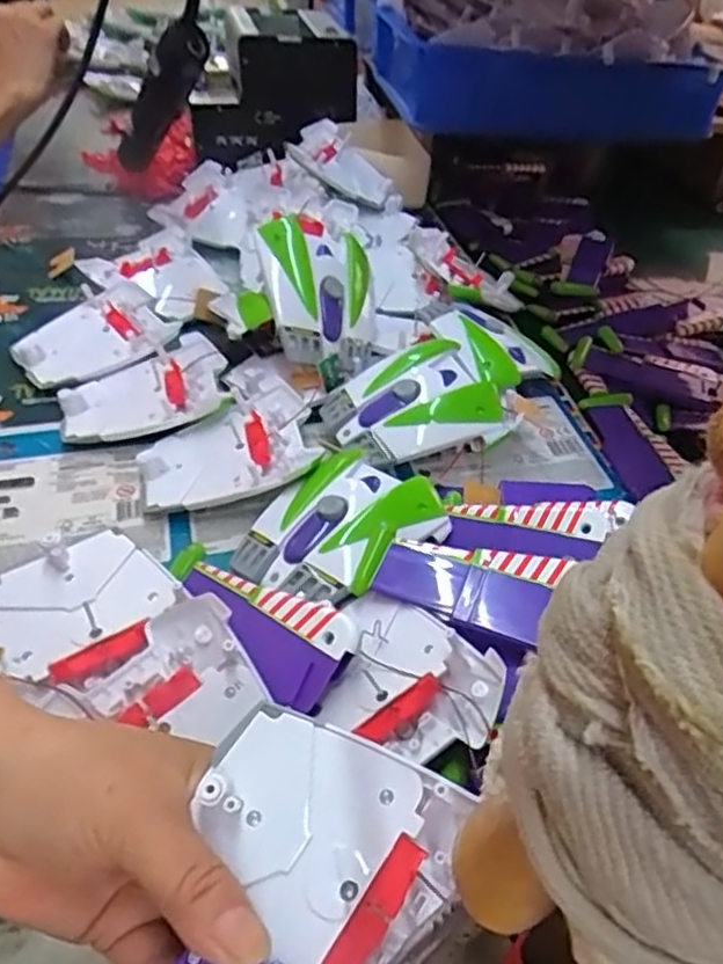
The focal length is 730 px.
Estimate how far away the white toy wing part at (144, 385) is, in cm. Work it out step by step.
Endpoints: (61, 436), (226, 361)
Physical size ~ 12.6 cm
Size in pixels = sqrt((226 - 61)**2 + (436 - 361)**2) = 181 px
Depth = focal length * physical size / size in pixels = 730 * 12.6 / 181 = 50.8 cm
